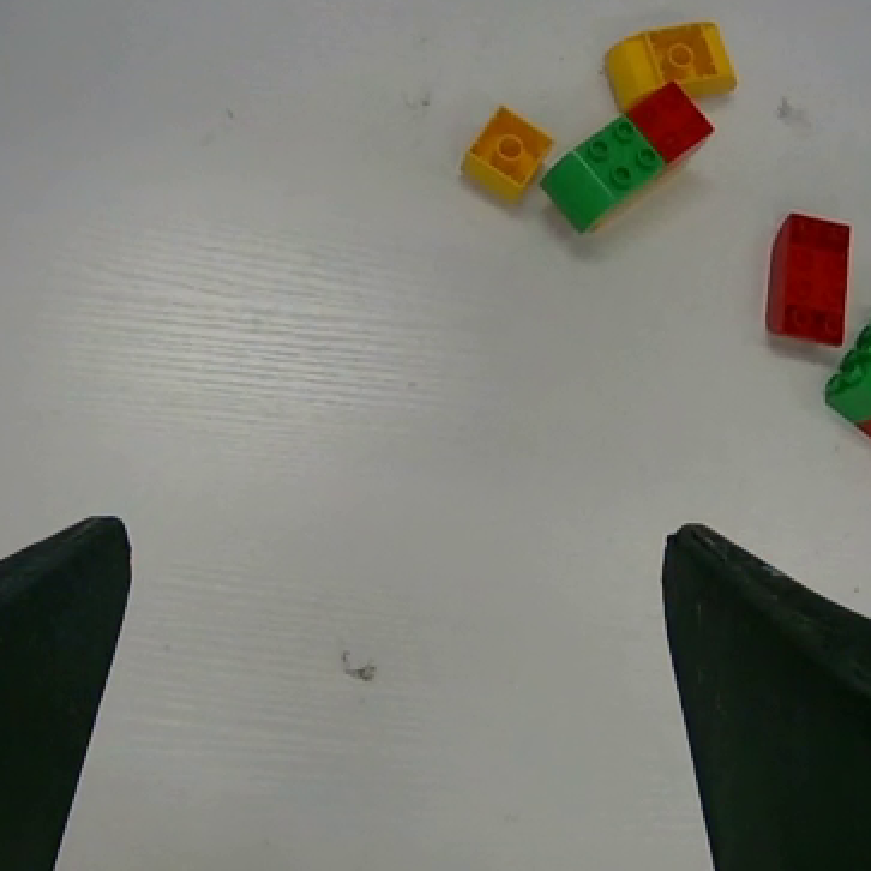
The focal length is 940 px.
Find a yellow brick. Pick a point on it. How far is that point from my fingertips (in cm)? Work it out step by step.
Where the fingertips would meet: pixel (387, 541), depth ≈ 14.9 cm
Yellow brick: pixel (505, 157), depth ≈ 43.6 cm
Ahead = object depth - fingertip depth = 43.6 - 14.9 = 28.7 cm
Right of the fingertips ≈ 4.4 cm
Down from the fingertips ≈ -14.6 cm
Distance = √(ahead² + right² + down²) = √(28.7² + 4.4² + (-14.6)²) = 32.5 cm
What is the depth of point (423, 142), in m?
0.456
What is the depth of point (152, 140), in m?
0.440
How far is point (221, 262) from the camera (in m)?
0.432
